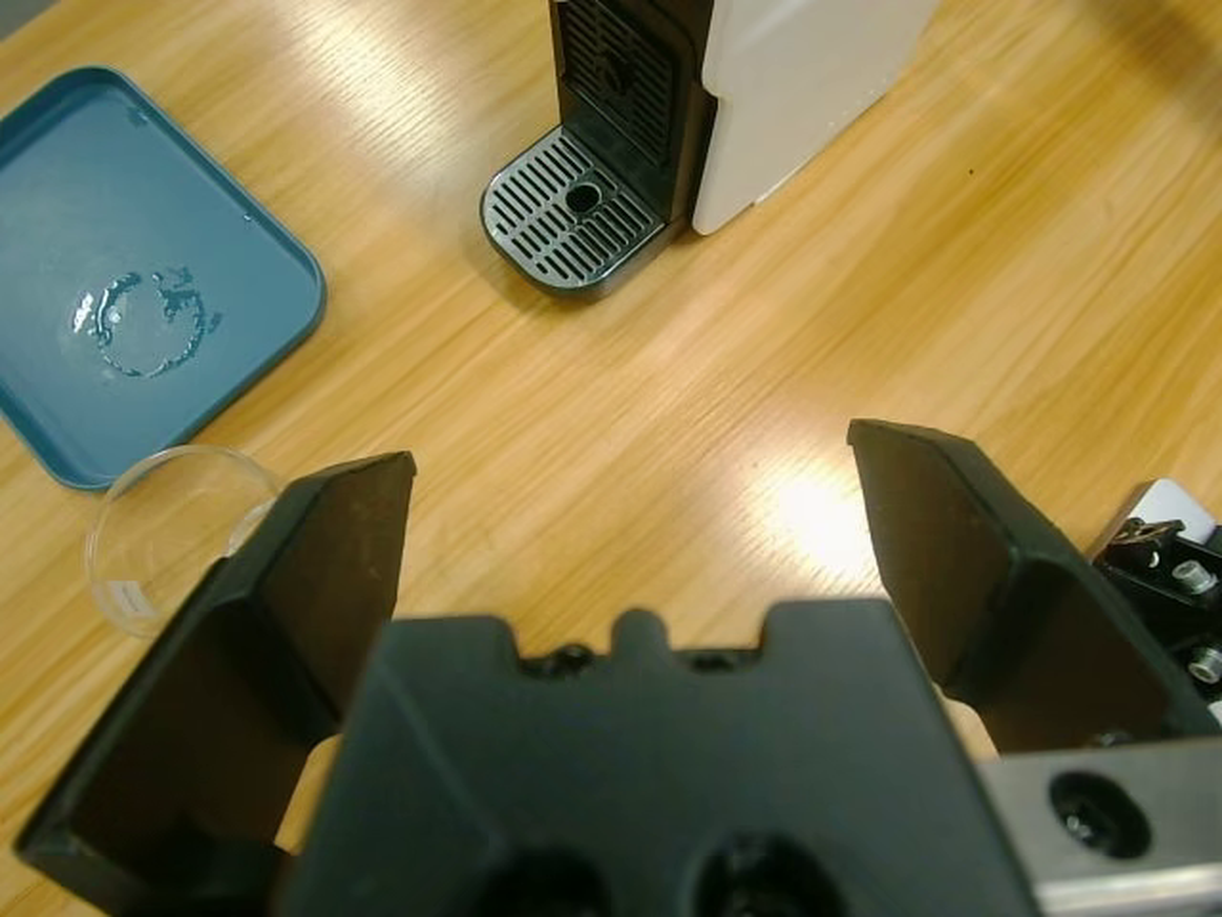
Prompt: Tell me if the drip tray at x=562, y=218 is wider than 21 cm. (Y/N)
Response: N.

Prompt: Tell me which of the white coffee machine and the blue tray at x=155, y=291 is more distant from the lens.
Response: Comparing the blue tray at x=155, y=291 and the white coffee machine, the more distant object is the blue tray.

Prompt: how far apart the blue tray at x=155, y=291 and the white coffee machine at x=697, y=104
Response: From the blue tray at x=155, y=291 to the white coffee machine at x=697, y=104 it is 29.9 cm.

